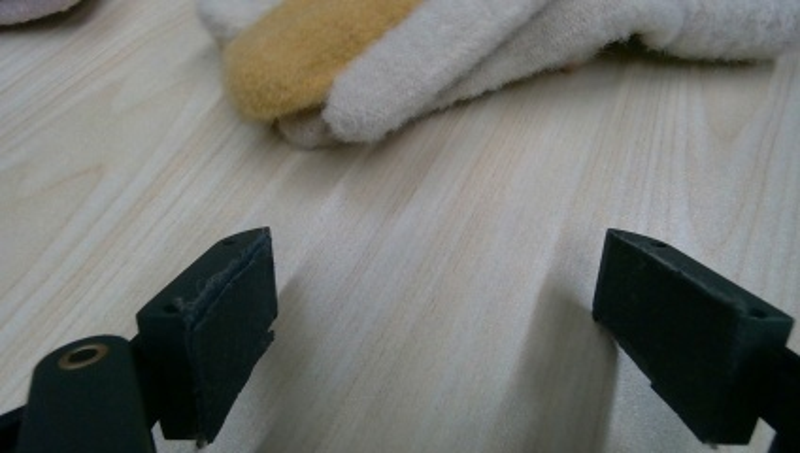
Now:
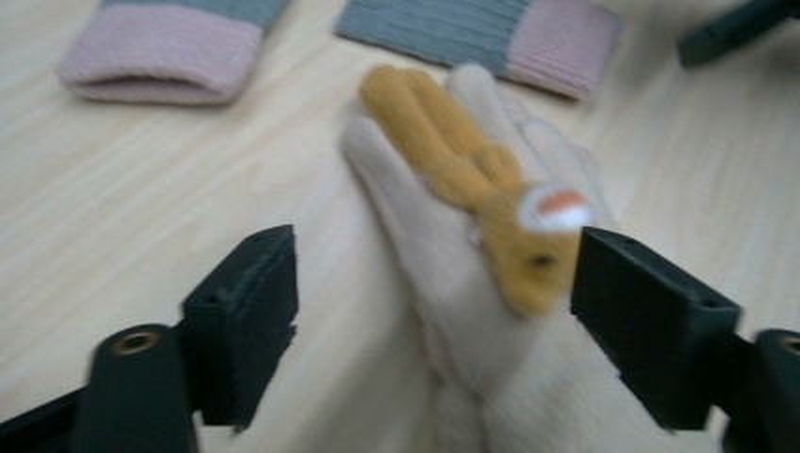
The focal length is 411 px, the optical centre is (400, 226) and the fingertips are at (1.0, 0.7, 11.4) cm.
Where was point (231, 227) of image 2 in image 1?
[78, 159]
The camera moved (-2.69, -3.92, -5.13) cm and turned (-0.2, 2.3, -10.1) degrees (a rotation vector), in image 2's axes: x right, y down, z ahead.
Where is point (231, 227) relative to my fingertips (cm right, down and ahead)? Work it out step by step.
In image 1: (78, 159)
Lens distortion: small
Without the rotation = (78, 159) rotated by (0.2, -2.3, 10.1) degrees = (68, 97)
Parallax in x = 68 - 231 = -163 px
Pixels from centre = 68 - 400 = -332 px
Depth = (focal length * move right - pixels from centre * move ahead) / parallax = (411 * (-2.69) - (-332) * (-5.13)) / (-163) = (-1105.59 - 1703.16) / (-163) = -2808.75 / (-163) = 17.2 cm
Right of the camera = (x - centre x) * depth / focal length = (231 - 400) * 17.2 / 411 = -7.1 cm
Down from the camera = (y - centre y) * depth / focal length = (227 - 226) * 17.2 / 411 = 0.0 cm
Offset = (right, down, depth) - fingertips = (-7.1, 0.0, 17.2) - (1.0, 0.7, 11.4) = (-8.1, -0.7, 5.8) cm
If I closed now, would that point be between the fingertips? no
